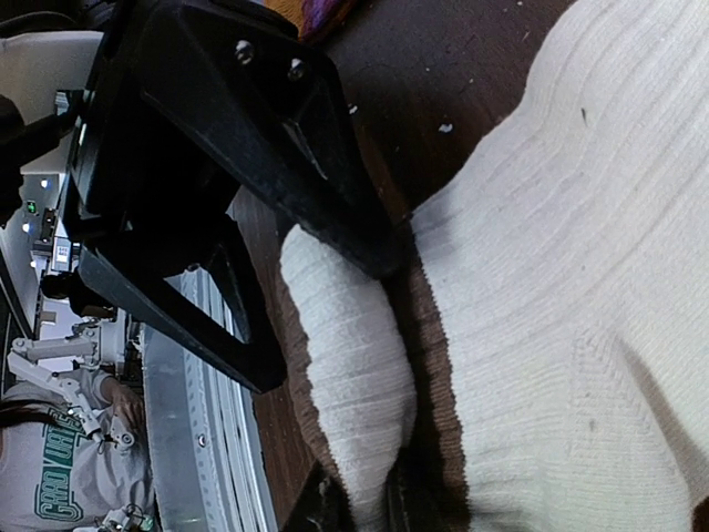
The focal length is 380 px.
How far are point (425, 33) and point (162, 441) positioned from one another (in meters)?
0.522

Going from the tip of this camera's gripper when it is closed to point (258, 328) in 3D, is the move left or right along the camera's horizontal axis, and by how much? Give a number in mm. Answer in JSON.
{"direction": "left", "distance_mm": 34}

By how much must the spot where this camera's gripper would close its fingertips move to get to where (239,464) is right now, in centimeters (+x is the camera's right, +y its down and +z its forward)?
(-6.9, 5.9, 9.3)

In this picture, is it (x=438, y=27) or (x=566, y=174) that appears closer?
(x=566, y=174)

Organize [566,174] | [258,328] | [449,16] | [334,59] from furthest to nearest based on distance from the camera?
[334,59] > [258,328] > [449,16] > [566,174]

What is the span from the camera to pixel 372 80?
0.384ft

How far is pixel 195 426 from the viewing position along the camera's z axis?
0.258 metres

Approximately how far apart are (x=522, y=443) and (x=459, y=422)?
0.017m

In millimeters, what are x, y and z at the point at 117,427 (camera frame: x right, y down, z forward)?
(-637, 431, 789)

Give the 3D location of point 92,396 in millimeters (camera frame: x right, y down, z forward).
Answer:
(-746, 370, 825)

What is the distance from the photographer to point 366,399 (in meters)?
0.077

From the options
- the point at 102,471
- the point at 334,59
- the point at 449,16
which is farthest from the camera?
the point at 102,471

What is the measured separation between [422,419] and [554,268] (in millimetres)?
49

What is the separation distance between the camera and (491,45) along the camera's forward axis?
0.258 feet

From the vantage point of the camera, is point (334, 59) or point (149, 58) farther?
point (334, 59)

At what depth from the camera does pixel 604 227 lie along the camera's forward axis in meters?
0.057

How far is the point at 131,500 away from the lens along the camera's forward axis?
692mm

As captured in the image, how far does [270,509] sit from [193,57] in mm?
188

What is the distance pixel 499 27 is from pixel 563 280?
0.208ft

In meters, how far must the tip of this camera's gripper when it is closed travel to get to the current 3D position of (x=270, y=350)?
0.046

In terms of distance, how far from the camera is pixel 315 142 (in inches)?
3.90

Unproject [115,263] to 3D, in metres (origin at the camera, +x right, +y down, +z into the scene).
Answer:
(-0.074, 0.000, 0.099)

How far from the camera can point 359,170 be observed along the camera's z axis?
9.1cm

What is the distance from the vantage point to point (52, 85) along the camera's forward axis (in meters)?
0.084

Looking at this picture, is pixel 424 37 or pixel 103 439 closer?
pixel 424 37

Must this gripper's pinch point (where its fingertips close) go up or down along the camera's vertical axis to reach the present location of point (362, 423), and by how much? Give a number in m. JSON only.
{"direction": "up", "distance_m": 0.021}
